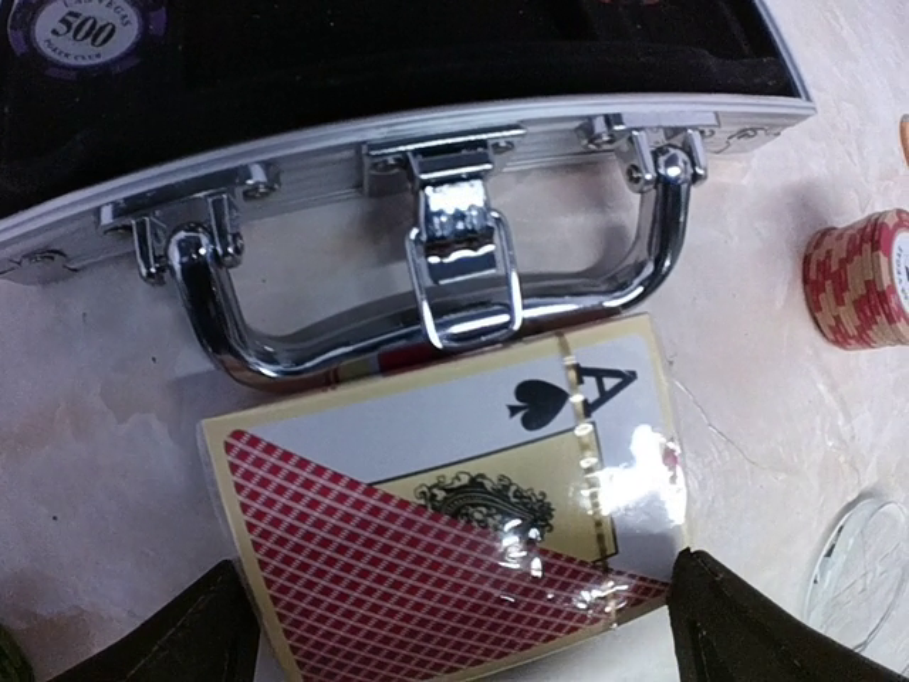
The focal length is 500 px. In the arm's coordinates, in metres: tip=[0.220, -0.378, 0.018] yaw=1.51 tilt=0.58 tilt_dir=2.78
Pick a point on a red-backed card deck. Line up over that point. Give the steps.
Red-backed card deck: at (456, 519)
Where the gripper would land: (462, 589)
Gap right in the image ≈ -0.003 m
Gap up in the image ≈ 0.018 m
Image right, in the arm's axes = (cos(yaw), sin(yaw)) = (cos(1.51), sin(1.51)) = (0.061, 0.998)
Image up, in the arm's axes = (-sin(yaw), cos(yaw)) = (-0.998, 0.061)
Move = gap right × image right + gap up × image up = -0.003 × (0.061, 0.998) + 0.018 × (-0.998, 0.061) = (-0.018, -0.002) m
Target = tip + move = (0.220, -0.378) + (-0.018, -0.002) = (0.202, -0.380) m
Length of the move = √((-0.018)² + (-0.002)²) = 0.018 m
Lined up to begin with (within 0.02 m)? 0.018 < 0.02, so yes
